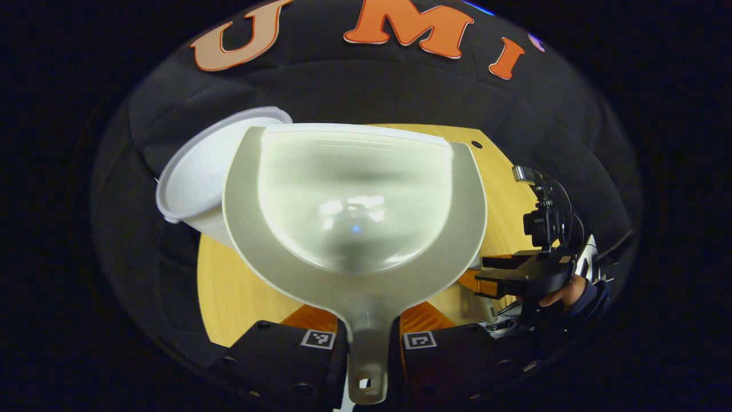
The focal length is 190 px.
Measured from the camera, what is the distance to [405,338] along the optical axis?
6.2cm

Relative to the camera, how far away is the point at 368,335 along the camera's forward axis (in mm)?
75

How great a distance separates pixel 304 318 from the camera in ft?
0.264

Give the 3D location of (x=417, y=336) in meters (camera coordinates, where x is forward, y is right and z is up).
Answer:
(0.061, 0.023, -0.066)

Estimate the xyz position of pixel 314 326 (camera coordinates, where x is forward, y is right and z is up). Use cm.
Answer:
(7.4, -2.6, -6.9)

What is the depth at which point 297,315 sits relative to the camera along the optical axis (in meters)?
0.083

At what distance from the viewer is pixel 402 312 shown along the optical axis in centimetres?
8.8

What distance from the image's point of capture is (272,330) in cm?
6.0

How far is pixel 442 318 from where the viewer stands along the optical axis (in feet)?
0.255

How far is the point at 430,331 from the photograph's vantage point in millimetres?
63
